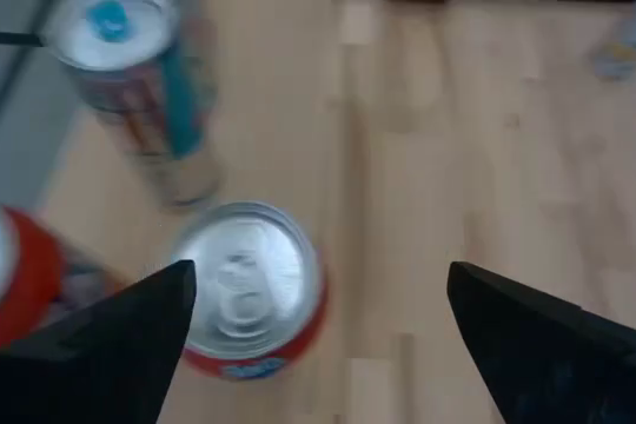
Specify the displacement of the fingertips to the blue-and-white can located at (113,39), resolved along the gripper's left-right, up-down and forward-back axes. (Unit: cm) Use a full sentence.
Answer:
In gripper coordinates, the offset from the fingertips to the blue-and-white can located at (113,39) is 8.4 centimeters to the left, 7.0 centimeters up and 7.2 centimeters forward.
How far to the side of the end effector does the red cylindrical Fanta can located at (4,280) lie? (Unit: cm) Use a full sentence.
Answer:
Lining my fingers up with the red cylindrical Fanta can located at (4,280) takes a sideways move of 11.2 centimeters to the left.
Tell me how much farther the gripper must advance to line up with the red cylindrical Fanta can located at (4,280). (Unit: cm) Use a full sentence.
Answer:
The forward offset of the red cylindrical Fanta can located at (4,280) from the gripper's fingertips along the gripper's pointing direction is 1.9 centimeters.
